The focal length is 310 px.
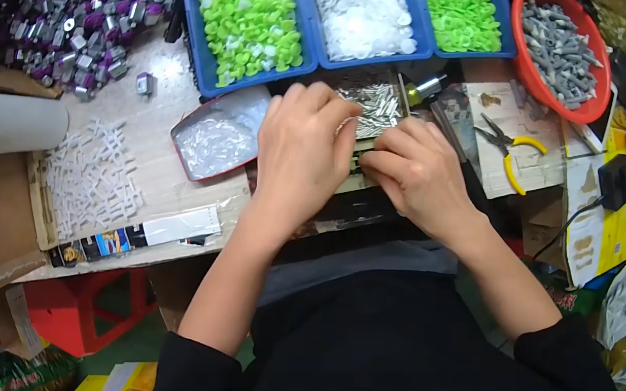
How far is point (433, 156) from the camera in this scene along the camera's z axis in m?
0.245

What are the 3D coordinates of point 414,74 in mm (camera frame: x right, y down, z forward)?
(118, -144, 333)

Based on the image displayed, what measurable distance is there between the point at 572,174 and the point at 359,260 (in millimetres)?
354

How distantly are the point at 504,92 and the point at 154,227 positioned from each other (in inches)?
18.87

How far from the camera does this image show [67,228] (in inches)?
13.59

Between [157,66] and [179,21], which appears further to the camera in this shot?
[157,66]

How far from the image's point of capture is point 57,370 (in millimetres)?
974

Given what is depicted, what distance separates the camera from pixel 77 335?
2.027 ft

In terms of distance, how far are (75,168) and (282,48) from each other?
314 mm

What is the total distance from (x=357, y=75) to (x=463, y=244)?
20.5cm

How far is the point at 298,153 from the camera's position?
231 mm

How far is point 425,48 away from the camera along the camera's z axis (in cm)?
28.8

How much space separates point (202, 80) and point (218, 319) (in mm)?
235

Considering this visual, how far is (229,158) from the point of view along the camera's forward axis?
1.115 feet

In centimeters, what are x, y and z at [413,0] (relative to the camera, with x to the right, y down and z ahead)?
(10.5, -21.2, 27.4)

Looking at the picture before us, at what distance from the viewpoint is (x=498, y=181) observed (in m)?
0.350

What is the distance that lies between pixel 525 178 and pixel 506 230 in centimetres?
83.5

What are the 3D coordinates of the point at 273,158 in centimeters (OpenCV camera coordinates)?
(-3.1, -2.9, 24.0)

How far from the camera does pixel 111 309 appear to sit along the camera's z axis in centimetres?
73.2
